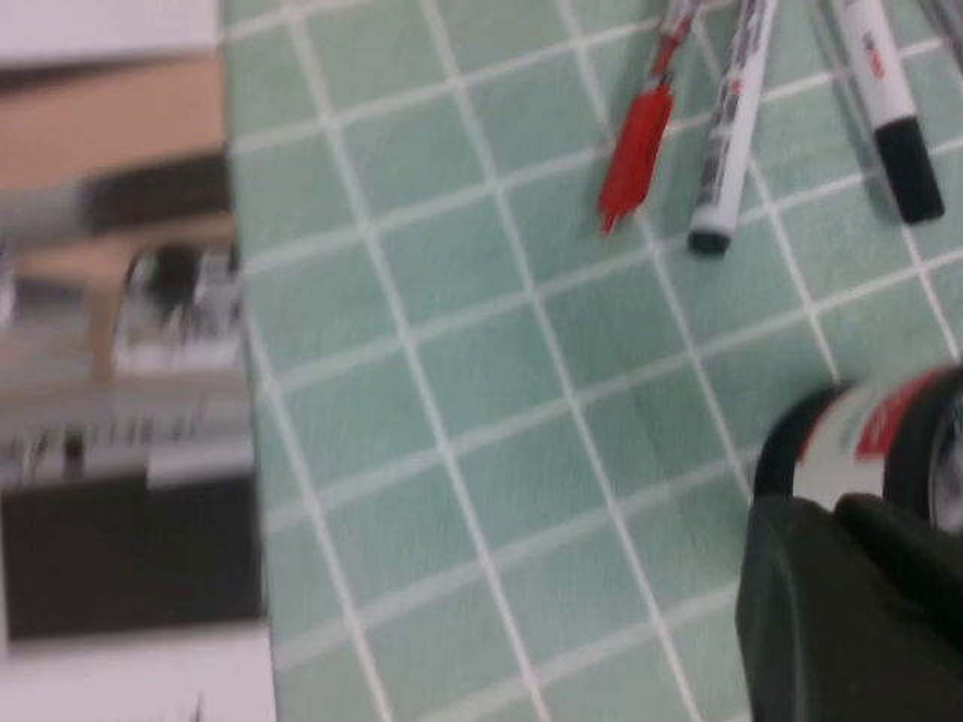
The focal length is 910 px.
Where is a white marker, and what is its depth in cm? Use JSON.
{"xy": [741, 89], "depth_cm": 33.1}
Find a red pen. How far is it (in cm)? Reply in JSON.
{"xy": [623, 194], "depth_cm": 32.4}
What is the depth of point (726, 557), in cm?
31.7
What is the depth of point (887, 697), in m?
0.064
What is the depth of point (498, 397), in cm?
31.5
